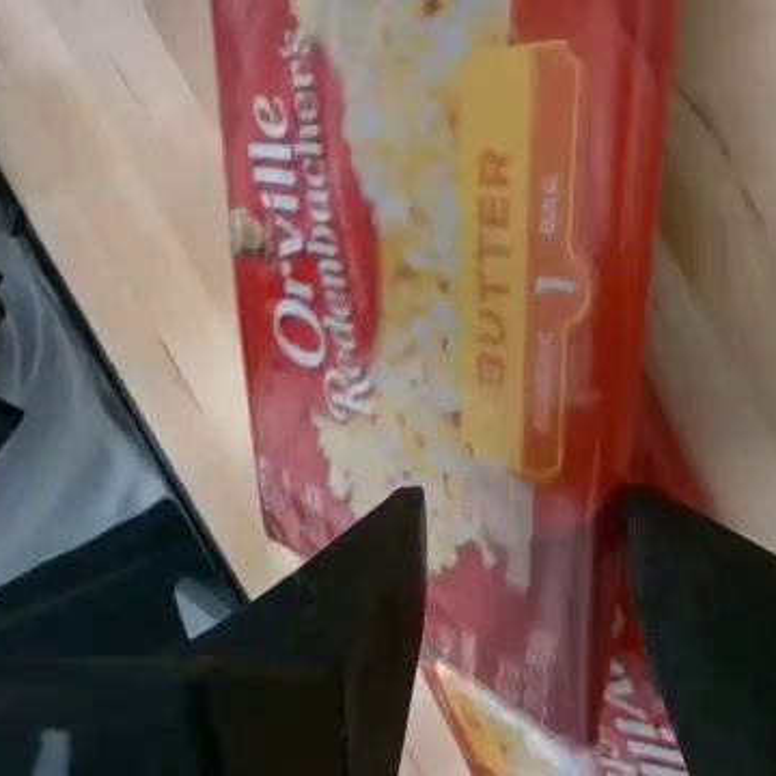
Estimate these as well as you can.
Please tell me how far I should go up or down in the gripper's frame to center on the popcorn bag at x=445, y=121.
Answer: The up/down offset of the popcorn bag at x=445, y=121 from the tool axis, in the end effector's frame, is 5.7 centimeters up.
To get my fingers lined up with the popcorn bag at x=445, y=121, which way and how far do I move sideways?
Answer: For the fingers to line up with the popcorn bag at x=445, y=121, the hand should shift 1.4 centimeters to the left.
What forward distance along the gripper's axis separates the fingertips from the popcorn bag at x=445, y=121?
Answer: The gripper's remaining advance to be level with the popcorn bag at x=445, y=121 is 1.4 centimeters.
